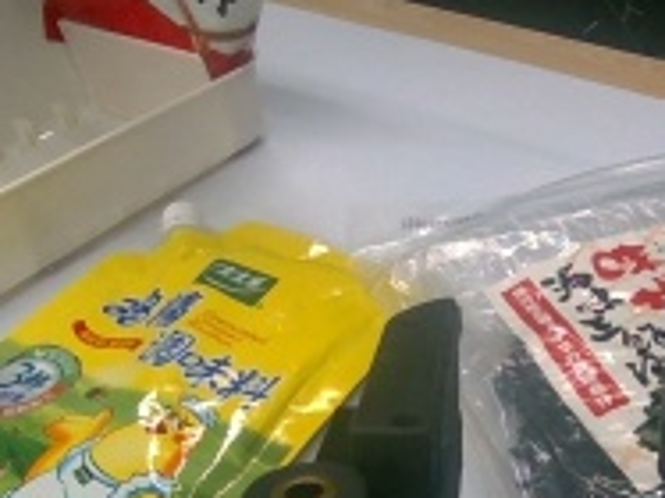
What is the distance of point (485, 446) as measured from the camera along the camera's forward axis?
267mm

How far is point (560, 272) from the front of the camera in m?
0.304

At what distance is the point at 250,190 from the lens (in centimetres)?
43.8

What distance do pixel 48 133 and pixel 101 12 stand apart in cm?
8.3

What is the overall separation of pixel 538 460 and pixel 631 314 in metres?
0.073

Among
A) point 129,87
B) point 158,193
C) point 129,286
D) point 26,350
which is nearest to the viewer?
point 26,350

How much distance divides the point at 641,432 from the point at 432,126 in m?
0.276

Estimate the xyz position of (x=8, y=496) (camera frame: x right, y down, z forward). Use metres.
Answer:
(-0.101, 0.079, 0.267)

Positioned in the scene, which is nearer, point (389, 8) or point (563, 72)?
point (563, 72)

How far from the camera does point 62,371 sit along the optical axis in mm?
321

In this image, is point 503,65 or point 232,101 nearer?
point 232,101

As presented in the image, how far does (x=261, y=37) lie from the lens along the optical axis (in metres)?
0.616

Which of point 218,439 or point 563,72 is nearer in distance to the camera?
point 218,439

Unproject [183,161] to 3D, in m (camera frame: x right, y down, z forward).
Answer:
(-0.075, -0.045, 0.436)

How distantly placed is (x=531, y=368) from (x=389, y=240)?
0.420 feet

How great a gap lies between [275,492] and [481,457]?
21.1cm

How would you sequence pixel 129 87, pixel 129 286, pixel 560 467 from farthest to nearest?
pixel 129 87 > pixel 129 286 > pixel 560 467

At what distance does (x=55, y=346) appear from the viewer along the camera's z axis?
33.5cm

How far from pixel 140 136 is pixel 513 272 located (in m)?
0.201

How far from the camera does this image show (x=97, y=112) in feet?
1.761

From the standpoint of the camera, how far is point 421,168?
0.431 meters

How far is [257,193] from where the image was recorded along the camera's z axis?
435mm

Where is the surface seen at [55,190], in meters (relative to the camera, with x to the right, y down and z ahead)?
(-0.121, -0.025, 0.385)
